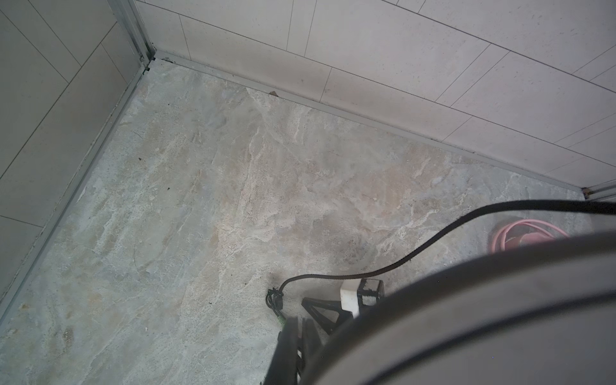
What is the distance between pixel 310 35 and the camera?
1.310 ft

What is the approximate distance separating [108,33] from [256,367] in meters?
0.605

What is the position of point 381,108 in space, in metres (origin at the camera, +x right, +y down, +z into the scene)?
(0.199, -0.213, 0.510)

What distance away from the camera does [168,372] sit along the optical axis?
11.90 inches

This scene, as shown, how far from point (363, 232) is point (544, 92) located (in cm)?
42.3

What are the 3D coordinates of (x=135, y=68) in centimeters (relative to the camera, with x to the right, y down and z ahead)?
(-35.2, -27.8, 46.9)

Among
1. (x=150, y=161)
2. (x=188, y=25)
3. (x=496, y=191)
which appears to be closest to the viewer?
(x=150, y=161)

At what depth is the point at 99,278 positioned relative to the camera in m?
0.319

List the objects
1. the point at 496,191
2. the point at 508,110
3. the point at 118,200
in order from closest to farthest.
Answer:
1. the point at 118,200
2. the point at 508,110
3. the point at 496,191

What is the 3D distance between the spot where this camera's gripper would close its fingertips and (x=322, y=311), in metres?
0.286

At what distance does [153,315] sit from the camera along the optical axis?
1.045 ft

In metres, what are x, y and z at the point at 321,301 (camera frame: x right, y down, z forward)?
(0.038, 0.141, 0.336)

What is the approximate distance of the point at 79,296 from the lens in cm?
30.8

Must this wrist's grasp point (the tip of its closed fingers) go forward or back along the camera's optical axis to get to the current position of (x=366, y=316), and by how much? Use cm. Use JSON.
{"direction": "back", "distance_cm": 4.3}

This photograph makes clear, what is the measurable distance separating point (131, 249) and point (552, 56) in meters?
0.743

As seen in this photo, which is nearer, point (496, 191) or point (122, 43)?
point (122, 43)

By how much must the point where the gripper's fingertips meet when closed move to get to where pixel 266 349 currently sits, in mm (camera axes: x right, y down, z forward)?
(-46, 158, 239)

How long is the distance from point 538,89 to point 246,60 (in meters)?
0.577

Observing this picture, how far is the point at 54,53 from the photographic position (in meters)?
0.326

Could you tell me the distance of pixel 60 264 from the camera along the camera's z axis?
12.42 inches

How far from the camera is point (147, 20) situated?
1.407 feet

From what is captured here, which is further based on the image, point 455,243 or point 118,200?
point 455,243

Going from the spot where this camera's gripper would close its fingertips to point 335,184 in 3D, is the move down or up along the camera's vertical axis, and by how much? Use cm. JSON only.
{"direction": "up", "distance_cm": 8.9}

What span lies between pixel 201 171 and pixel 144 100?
0.592 ft

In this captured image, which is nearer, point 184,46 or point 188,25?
point 188,25

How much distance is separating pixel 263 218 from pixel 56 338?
0.319 metres

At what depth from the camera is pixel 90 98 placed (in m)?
0.394
